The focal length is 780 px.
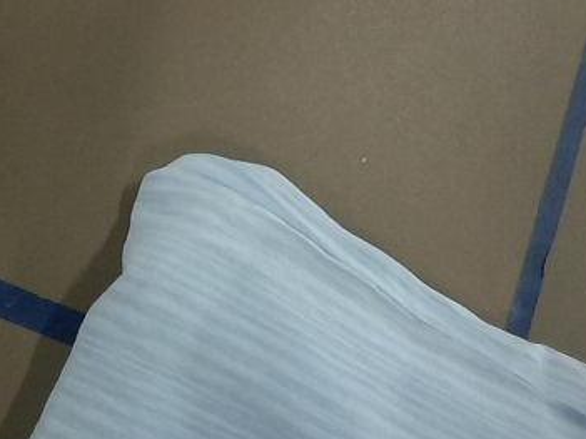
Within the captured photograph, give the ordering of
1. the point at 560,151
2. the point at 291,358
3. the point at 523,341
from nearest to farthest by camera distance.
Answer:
the point at 291,358, the point at 523,341, the point at 560,151

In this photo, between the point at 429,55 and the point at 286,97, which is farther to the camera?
the point at 429,55

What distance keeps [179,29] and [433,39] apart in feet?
0.308

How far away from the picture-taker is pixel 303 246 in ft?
0.779

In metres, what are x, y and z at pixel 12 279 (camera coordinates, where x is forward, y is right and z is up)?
(0.218, -0.080, -0.017)

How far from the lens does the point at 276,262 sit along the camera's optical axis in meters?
0.232

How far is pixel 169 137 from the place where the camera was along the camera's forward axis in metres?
0.240

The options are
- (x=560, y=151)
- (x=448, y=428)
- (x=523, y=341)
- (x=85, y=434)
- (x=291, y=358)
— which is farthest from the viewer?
(x=560, y=151)

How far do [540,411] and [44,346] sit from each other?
0.532 ft

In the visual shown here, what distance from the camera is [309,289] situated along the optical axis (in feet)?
0.774

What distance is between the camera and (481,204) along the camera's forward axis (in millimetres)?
284

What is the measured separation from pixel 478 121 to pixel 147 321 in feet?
0.469

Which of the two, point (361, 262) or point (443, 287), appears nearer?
point (361, 262)

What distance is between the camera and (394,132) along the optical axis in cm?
27.2

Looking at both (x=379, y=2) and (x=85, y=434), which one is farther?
(x=379, y=2)

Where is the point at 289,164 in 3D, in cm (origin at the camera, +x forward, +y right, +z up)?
(25.5, -0.1, 1.8)

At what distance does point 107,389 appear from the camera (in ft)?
0.690

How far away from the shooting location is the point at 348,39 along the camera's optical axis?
268 mm

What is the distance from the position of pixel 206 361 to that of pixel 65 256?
51 millimetres

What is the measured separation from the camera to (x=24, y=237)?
22.0 cm

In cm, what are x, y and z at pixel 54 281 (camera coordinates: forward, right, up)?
(22.3, -7.0, -1.8)

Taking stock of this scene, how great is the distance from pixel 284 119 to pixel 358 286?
59 millimetres

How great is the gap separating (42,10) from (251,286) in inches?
4.11
